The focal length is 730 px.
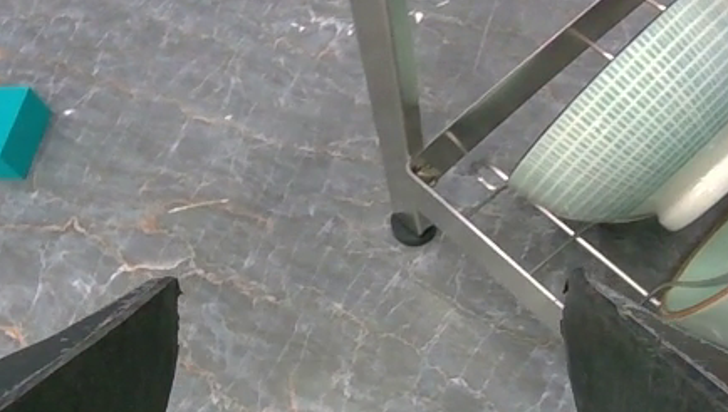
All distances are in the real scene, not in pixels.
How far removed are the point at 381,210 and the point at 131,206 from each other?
0.141m

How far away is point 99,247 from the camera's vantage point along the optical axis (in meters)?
0.394

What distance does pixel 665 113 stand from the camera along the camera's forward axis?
0.234m

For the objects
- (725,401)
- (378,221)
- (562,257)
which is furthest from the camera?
(378,221)

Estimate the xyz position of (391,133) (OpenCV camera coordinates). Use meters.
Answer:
(0.011, -0.029, 0.293)

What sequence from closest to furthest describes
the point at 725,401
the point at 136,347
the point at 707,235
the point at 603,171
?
the point at 725,401 < the point at 136,347 < the point at 603,171 < the point at 707,235

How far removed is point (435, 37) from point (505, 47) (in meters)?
0.042

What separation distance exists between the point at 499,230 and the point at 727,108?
0.138 metres

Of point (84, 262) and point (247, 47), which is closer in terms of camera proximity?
point (84, 262)

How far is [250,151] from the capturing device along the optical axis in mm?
408

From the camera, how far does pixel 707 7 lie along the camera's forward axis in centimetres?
23.7

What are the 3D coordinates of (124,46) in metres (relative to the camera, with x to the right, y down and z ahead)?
(-0.153, -0.103, 0.467)

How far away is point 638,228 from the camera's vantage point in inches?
13.63

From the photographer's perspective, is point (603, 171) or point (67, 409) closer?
point (67, 409)

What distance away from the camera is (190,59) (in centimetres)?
45.1

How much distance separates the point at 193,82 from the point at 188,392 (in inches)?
7.51

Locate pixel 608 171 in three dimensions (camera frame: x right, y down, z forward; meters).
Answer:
(0.083, -0.012, 0.246)

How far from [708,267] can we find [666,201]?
0.048 meters

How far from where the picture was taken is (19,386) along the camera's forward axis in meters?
0.088

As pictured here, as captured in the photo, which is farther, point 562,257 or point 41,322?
point 41,322

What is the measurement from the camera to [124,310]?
0.119 metres

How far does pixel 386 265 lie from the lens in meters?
0.360

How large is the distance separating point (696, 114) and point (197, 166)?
0.267 meters
